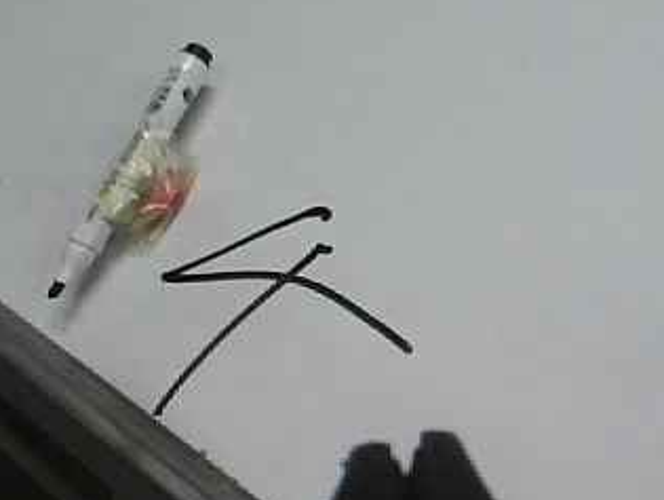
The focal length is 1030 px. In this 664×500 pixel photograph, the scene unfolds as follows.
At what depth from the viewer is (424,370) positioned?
382mm

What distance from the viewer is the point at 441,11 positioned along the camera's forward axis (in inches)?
18.04

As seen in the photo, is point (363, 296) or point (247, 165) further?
point (247, 165)

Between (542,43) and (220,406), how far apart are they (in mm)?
199

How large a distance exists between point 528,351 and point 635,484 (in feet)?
0.199

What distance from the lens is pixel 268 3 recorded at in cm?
50.5

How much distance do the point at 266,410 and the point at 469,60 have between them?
17.1 centimetres

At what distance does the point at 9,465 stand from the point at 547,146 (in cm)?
38.7

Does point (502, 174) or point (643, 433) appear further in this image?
point (502, 174)

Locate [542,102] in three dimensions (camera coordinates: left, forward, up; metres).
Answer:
(-0.086, 0.414, 0.060)

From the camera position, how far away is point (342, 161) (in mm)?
443

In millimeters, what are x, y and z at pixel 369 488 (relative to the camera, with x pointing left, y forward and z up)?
(-4, 99, -23)

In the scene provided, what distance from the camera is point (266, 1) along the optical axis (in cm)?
50.6

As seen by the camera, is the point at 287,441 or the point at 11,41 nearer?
the point at 287,441

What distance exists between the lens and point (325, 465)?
38.1 centimetres

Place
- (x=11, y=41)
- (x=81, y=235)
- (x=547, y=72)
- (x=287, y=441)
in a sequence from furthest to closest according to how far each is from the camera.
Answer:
(x=11, y=41) > (x=81, y=235) > (x=547, y=72) > (x=287, y=441)

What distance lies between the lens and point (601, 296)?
0.366 metres

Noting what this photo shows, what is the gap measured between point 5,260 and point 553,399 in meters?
0.273

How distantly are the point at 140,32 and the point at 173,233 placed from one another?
12.8 centimetres

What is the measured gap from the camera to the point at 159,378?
42.9 centimetres

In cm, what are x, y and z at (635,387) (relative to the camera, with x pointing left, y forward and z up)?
(-10.4, 34.7, -4.7)

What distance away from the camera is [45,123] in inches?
20.85

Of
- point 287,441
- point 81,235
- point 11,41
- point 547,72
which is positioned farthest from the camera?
point 11,41
